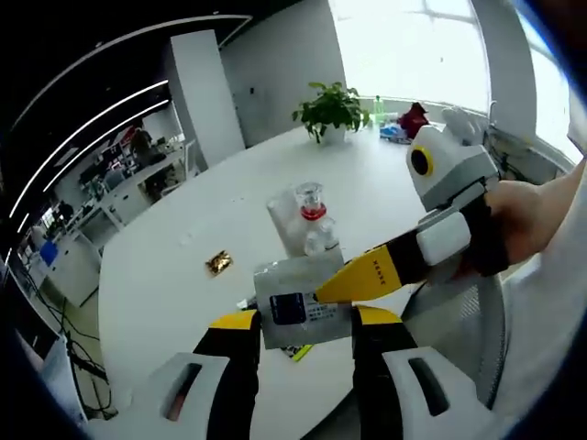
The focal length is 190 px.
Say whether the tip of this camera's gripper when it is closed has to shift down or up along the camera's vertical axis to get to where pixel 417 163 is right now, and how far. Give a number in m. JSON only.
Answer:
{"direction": "up", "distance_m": 0.099}

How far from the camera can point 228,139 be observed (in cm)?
271.6

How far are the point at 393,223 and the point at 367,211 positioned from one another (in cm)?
7.9

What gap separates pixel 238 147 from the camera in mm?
2897

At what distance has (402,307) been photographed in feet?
0.890

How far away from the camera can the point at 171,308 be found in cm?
34.7

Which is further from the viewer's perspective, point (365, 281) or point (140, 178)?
point (140, 178)

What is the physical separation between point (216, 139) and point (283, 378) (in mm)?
3005

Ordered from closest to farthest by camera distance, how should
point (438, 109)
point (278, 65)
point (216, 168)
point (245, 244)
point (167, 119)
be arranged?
point (245, 244)
point (216, 168)
point (438, 109)
point (278, 65)
point (167, 119)

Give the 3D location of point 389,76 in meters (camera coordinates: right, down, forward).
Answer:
(1.038, -1.630, 1.577)

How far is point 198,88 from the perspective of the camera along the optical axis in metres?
2.010

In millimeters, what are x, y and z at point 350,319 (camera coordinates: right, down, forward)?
(32, 60, 103)

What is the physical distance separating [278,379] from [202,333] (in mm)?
177

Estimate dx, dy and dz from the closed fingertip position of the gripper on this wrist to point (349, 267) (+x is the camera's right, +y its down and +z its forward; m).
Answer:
(0.032, -0.023, -0.018)

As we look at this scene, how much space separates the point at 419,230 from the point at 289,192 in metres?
0.205

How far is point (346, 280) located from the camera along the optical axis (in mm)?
106

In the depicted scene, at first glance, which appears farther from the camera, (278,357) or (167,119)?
(167,119)

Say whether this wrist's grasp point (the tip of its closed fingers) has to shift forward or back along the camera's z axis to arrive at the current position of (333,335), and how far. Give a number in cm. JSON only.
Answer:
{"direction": "back", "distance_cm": 2.1}

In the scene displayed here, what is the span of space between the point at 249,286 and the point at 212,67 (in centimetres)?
310.3

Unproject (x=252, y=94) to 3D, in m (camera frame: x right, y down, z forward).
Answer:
(-0.779, -2.151, 2.780)

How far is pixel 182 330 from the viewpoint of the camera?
0.302m

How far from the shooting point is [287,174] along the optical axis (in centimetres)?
75.4

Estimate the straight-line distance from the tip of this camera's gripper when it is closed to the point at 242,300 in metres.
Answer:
0.271

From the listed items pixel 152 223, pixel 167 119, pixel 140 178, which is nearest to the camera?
pixel 152 223

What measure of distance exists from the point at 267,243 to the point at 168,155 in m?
2.950

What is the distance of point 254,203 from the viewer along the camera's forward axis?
24.77 inches
